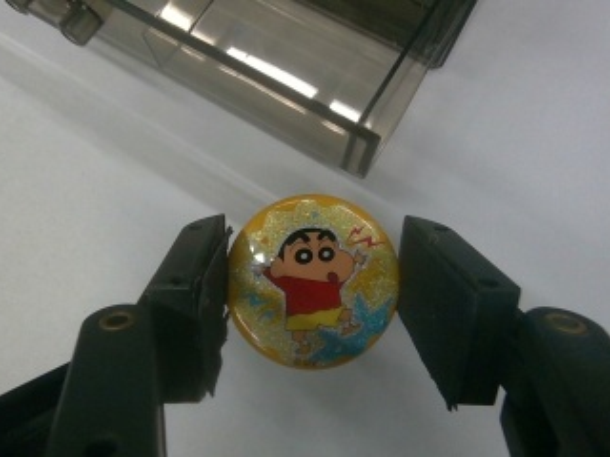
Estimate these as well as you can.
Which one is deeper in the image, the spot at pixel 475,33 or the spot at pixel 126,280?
the spot at pixel 475,33
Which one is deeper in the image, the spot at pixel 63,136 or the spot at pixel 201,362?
the spot at pixel 63,136
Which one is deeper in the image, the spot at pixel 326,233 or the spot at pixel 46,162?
the spot at pixel 46,162
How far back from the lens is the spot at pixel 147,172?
approximately 161 mm
